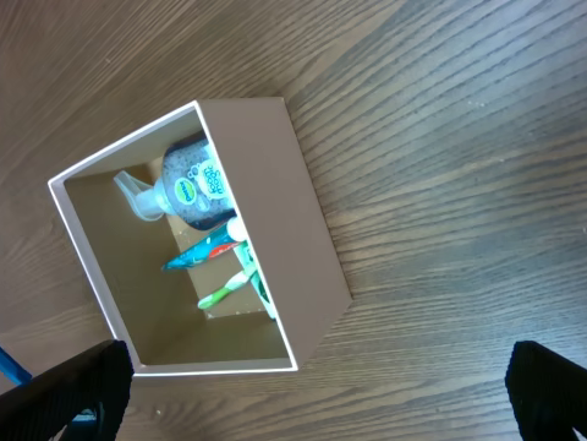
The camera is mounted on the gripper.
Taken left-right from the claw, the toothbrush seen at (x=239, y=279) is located 72 mm to the left.
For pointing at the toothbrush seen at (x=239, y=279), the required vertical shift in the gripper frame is down.
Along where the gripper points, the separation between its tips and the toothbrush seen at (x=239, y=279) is 247 mm.
